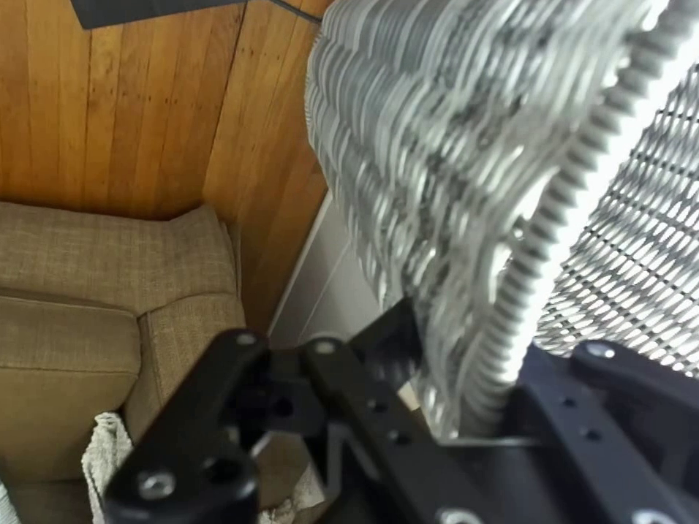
> the camera and the point at [687, 272] more than 60 cm apart?
A. Yes B. No
B
> distance from camera to the point at [115, 209]?
A. 403.1 cm B. 66.3 cm C. 121.0 cm D. 220.8 cm
C
> The point at [123, 166] is how far from the camera?
A. 38.1 cm B. 66.0 cm C. 114.5 cm
C
